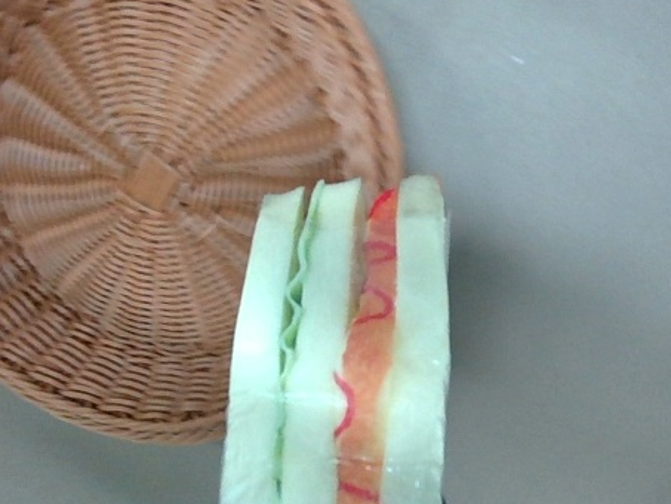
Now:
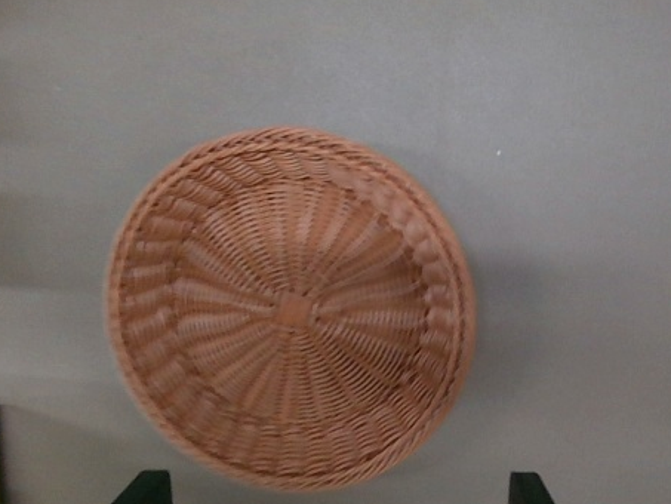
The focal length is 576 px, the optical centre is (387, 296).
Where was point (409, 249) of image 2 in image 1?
[340, 155]
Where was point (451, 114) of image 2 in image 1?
out of view
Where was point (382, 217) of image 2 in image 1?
[319, 93]
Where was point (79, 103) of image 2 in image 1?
out of view
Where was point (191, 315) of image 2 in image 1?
[15, 137]
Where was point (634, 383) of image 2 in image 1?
[579, 445]
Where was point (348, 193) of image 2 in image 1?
[281, 39]
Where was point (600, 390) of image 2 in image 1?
[531, 438]
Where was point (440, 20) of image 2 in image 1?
out of view
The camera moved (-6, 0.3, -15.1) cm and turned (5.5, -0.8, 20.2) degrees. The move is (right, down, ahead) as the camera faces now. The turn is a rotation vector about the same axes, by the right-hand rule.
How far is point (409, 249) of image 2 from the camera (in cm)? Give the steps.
Same point in image 1: (340, 155)
Lens distortion: small
Without the rotation = (340, 155) rotated by (-5.5, 0.8, -20.2) degrees = (313, 234)
Parallax in x = 313 − 409 = -96 px
Pixels from centre = 313 − 387 = -74 px
Depth = (focal length × move right − pixels from centre × move ahead) ÷ parallax = (576 × (-6) − (-74) × (-15.1)) ÷ (-96) = (-3456 − 1117.4) ÷ (-96) = -4573.4 ÷ (-96) = 47.6 cm
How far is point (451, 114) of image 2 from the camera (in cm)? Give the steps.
Same point in image 1: out of view, so can't triangulate
Estimated depth ≈ 45.9 cm
